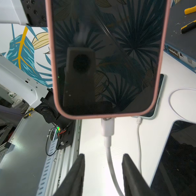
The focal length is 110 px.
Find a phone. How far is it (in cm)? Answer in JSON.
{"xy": [106, 55], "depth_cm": 6.8}
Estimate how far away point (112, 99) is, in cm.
7.6
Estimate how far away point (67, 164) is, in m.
0.33
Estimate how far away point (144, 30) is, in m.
0.07
